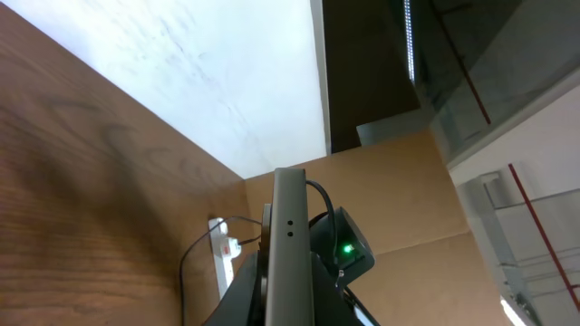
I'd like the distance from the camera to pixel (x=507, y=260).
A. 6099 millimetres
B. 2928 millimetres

B

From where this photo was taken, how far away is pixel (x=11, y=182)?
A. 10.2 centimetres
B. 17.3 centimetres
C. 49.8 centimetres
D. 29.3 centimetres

D

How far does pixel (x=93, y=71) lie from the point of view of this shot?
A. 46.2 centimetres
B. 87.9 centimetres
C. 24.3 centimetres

A

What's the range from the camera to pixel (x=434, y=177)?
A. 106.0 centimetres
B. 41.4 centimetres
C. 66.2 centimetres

A

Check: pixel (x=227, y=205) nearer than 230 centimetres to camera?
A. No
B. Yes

B

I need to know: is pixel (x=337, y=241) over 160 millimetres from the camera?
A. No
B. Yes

B

